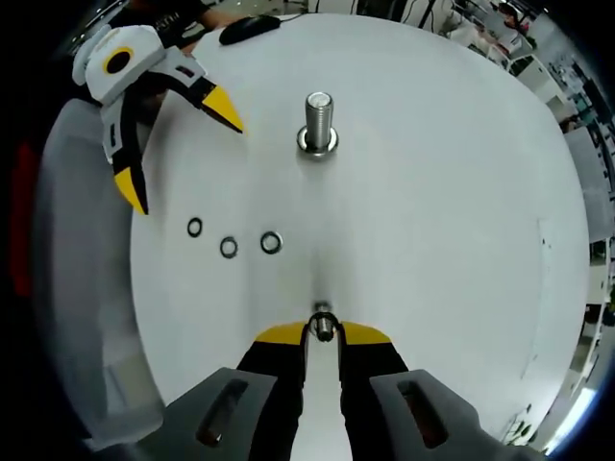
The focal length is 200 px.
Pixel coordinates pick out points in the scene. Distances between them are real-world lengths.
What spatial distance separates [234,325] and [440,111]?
33.3 cm

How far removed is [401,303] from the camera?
16.2 cm

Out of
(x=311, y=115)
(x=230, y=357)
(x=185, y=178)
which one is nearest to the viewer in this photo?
(x=311, y=115)

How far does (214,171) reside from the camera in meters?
0.177

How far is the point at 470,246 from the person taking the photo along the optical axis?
16.7 cm

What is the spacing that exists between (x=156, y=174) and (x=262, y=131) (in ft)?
0.452

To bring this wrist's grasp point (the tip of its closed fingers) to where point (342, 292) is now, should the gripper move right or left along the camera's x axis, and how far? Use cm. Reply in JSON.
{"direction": "right", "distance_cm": 2.0}

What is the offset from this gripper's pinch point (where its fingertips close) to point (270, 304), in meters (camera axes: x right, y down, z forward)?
(-0.041, -0.003, 0.037)

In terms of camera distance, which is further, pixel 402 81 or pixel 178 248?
pixel 402 81

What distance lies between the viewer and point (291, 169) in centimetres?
17.6

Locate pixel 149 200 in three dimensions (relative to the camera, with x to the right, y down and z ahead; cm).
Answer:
(-18.8, -4.0, 17.5)

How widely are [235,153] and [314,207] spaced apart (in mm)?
97

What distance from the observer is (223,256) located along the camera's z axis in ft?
0.549

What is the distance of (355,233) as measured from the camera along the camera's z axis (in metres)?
0.169

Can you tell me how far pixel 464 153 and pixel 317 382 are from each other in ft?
0.970

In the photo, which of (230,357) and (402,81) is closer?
(230,357)

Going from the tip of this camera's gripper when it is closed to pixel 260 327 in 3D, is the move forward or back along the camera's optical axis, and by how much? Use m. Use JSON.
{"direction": "forward", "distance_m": 0.035}

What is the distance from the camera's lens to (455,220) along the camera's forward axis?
0.559 ft

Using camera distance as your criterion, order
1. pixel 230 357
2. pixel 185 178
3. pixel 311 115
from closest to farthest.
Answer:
1. pixel 311 115
2. pixel 230 357
3. pixel 185 178

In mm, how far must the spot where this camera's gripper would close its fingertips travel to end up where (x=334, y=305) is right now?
39

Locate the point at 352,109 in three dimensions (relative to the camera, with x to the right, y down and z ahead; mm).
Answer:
(41, -133, 184)

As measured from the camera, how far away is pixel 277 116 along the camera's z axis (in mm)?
184

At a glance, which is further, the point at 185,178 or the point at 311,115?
the point at 185,178

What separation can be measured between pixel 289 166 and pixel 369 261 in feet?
0.359

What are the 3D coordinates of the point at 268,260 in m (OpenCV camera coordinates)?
(-0.038, 0.021, 0.167)

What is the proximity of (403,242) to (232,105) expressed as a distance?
190mm

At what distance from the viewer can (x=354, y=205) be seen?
0.565 ft
